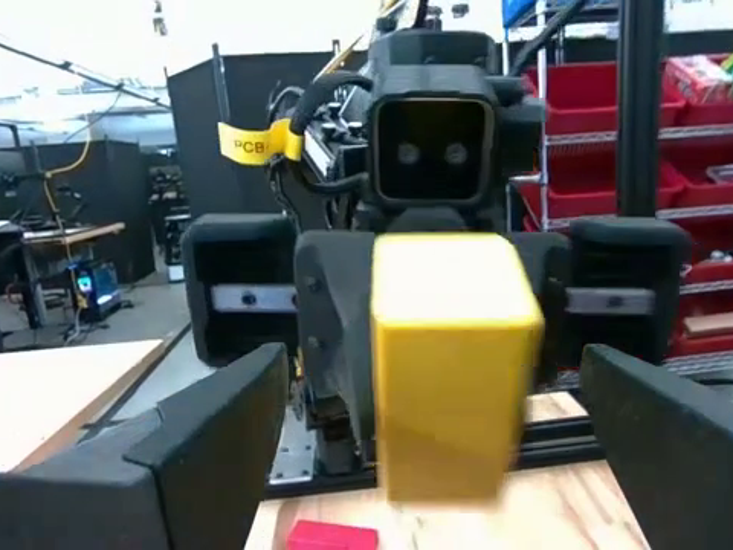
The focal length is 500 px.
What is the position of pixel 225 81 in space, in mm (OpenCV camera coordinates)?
(-625, -858, 2227)

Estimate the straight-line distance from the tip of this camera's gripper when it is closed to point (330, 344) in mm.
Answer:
85

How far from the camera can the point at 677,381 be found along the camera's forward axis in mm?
82

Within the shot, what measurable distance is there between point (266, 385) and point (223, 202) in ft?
8.294

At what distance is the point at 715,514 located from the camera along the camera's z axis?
66 millimetres

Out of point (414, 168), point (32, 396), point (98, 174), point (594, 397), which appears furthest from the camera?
point (98, 174)

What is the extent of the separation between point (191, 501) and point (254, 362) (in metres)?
0.031

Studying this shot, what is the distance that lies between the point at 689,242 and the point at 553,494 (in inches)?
18.17

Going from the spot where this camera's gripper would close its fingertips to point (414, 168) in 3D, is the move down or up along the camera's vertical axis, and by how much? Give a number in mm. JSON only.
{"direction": "up", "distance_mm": 64}

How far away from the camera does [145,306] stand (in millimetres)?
4709

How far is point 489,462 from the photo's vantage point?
112 mm

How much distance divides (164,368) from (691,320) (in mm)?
3075

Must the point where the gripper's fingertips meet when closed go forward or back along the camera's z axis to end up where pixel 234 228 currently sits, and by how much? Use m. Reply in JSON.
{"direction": "forward", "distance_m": 0.089}

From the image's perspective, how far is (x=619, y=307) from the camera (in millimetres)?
198

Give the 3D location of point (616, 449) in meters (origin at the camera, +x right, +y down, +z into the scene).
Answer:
(0.047, 0.033, 0.090)

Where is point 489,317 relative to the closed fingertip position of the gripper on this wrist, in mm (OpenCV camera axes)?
(9, -12, -12)

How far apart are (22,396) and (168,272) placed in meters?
4.757

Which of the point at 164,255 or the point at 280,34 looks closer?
the point at 280,34

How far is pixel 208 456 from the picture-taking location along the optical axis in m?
0.071

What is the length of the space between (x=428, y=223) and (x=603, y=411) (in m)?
0.129

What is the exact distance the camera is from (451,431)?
0.110 meters

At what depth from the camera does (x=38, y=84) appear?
4.011 meters

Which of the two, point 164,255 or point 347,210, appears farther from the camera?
point 164,255

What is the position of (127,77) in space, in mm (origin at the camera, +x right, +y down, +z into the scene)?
(-2028, -1683, 4290)

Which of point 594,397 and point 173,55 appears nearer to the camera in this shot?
point 594,397

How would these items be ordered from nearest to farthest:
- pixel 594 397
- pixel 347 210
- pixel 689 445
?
pixel 689 445 < pixel 594 397 < pixel 347 210

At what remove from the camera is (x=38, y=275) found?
383.7cm
